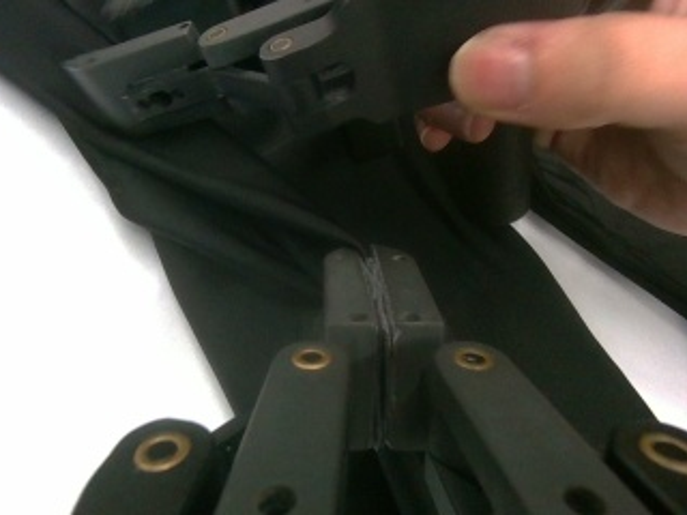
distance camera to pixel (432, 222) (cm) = 18.7
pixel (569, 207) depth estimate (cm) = 22.3
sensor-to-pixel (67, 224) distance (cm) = 14.1
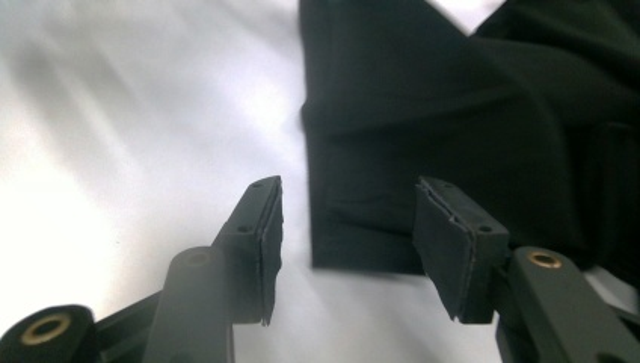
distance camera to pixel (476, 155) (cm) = 10.8
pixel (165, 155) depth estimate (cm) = 14.2
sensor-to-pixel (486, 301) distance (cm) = 6.4
